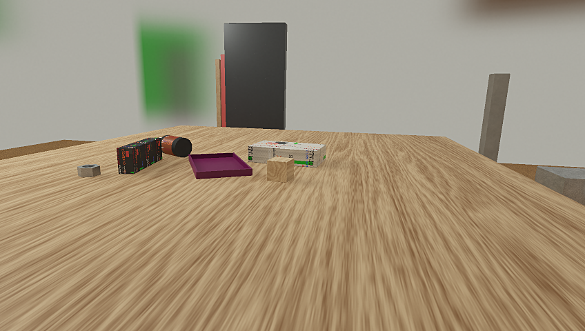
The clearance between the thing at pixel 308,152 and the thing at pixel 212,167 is 2.1cm.
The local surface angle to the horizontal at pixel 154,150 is 90 degrees.
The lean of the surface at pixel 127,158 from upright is 0 degrees.
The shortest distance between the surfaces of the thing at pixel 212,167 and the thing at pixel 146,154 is 6.2cm.
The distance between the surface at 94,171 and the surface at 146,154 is 10.4cm.
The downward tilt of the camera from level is 12 degrees.
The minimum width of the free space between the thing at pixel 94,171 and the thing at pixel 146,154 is 3.0cm.
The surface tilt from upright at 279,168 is 0 degrees.
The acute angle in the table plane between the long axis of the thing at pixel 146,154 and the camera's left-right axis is 90 degrees.
